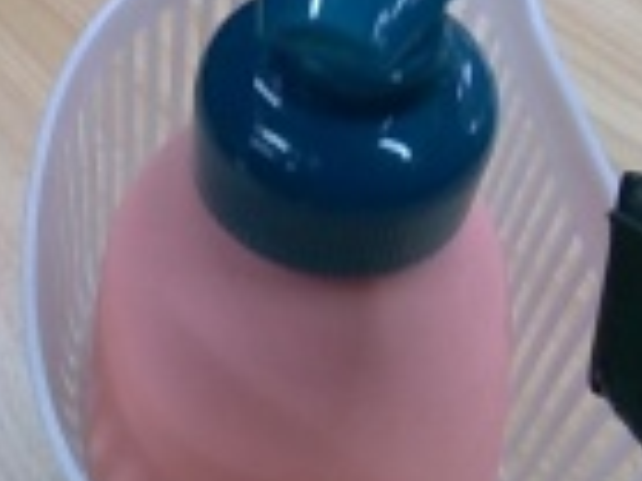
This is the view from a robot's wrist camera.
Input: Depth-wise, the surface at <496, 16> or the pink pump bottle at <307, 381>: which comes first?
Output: It's the pink pump bottle at <307, 381>.
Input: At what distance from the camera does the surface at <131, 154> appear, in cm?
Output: I'd say 19.4 centimetres.
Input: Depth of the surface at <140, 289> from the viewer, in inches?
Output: 5.7 inches or so.
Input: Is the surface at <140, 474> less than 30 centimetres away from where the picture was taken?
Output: yep
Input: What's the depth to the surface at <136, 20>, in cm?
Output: Around 18.3 centimetres.
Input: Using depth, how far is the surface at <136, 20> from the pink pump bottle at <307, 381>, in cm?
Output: Approximately 8.1 centimetres.
